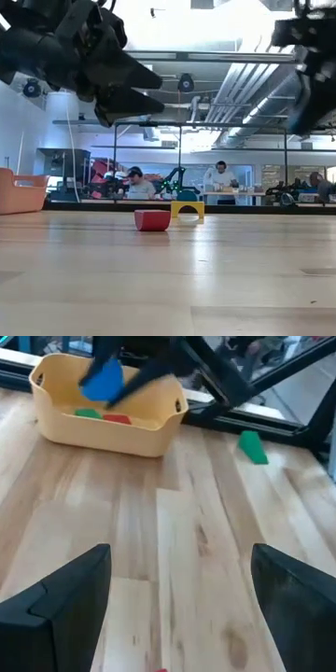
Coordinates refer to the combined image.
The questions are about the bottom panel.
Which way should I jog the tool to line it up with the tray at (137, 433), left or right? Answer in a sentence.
The tray at (137, 433) is positioned to the gripper's left.

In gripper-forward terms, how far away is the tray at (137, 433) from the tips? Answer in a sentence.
The fingertips would draw even with the tray at (137, 433) after a forward move of 30.7 centimeters.

